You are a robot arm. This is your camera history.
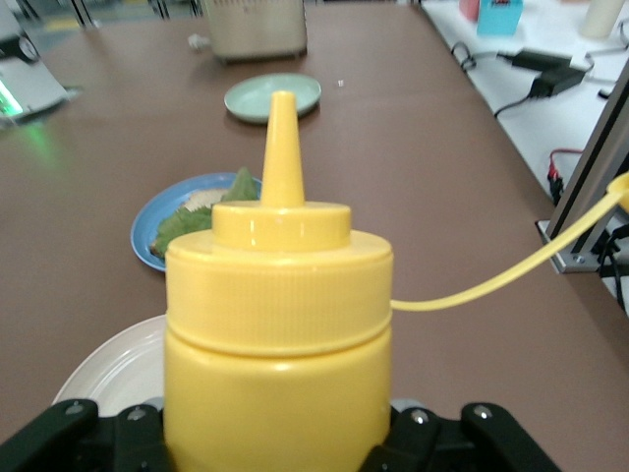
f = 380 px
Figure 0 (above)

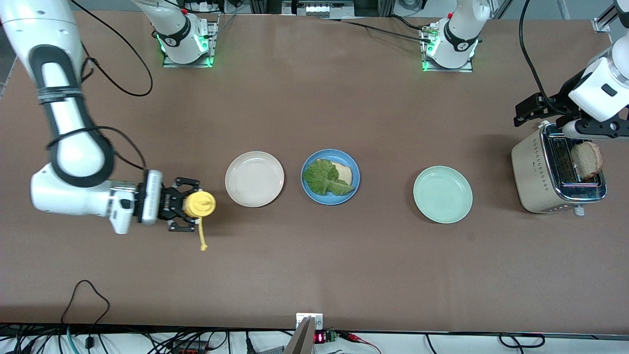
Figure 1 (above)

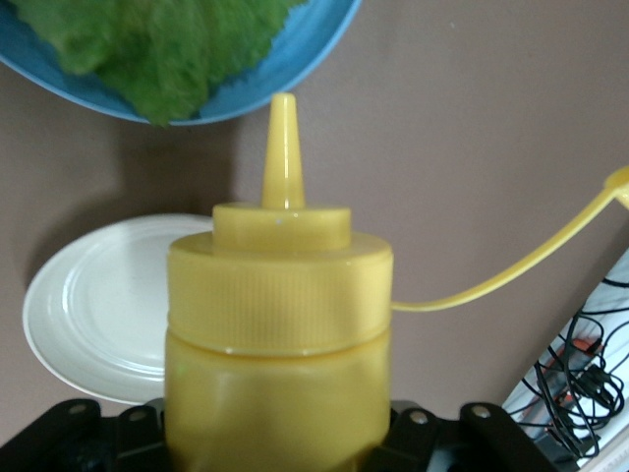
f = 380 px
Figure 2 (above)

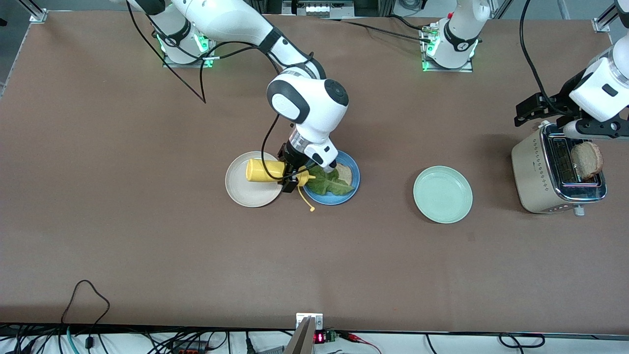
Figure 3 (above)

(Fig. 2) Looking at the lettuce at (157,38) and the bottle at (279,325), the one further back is the lettuce.
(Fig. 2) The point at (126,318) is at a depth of 11.6 inches.
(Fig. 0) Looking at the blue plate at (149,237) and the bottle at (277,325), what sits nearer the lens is the bottle.
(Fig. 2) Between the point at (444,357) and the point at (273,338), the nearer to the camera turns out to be the point at (273,338).
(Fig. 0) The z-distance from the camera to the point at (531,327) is 15.3 inches.
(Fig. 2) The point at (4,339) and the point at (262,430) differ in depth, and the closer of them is the point at (262,430).
